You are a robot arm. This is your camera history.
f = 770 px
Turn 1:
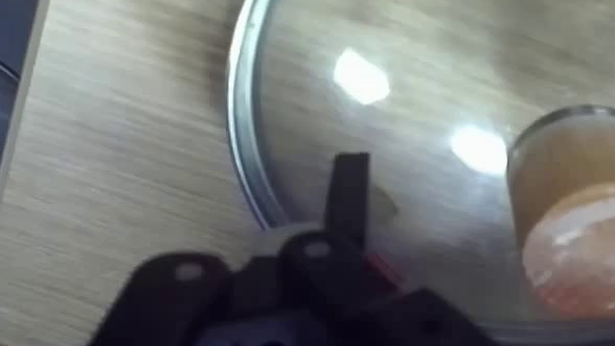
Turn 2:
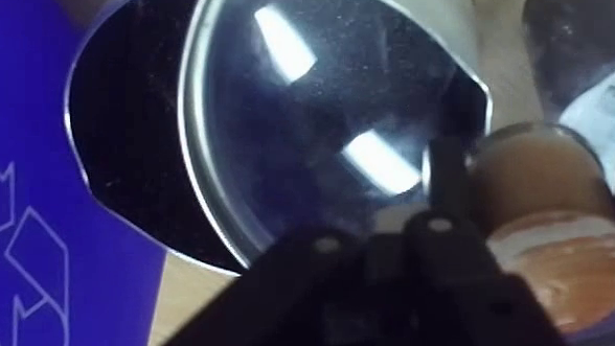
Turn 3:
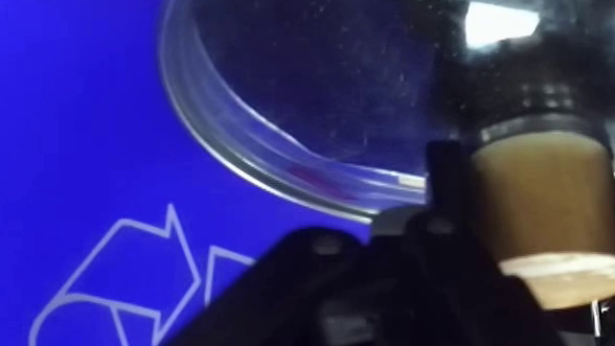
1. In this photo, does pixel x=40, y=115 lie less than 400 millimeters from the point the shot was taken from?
Yep.
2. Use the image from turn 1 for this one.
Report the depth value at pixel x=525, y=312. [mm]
250 millimeters.
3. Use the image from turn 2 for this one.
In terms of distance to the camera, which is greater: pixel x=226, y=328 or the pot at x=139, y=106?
The pot at x=139, y=106.
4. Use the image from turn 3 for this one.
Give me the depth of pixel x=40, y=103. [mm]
198 millimeters.
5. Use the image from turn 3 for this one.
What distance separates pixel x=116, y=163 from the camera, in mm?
204 millimeters.
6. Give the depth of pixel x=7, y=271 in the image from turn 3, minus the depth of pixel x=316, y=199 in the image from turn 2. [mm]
-52 millimeters.
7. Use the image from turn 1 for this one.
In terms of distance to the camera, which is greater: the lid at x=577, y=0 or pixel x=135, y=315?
The lid at x=577, y=0.
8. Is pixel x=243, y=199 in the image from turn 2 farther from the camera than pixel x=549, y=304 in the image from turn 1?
Yep.
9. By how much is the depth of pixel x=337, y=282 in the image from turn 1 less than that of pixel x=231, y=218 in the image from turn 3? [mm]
108 millimeters.
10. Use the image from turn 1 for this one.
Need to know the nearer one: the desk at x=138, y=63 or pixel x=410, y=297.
Pixel x=410, y=297.
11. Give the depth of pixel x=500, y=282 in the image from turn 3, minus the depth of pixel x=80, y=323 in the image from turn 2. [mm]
-224 millimeters.
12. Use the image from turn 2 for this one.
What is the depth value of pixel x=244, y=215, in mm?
232 millimeters.
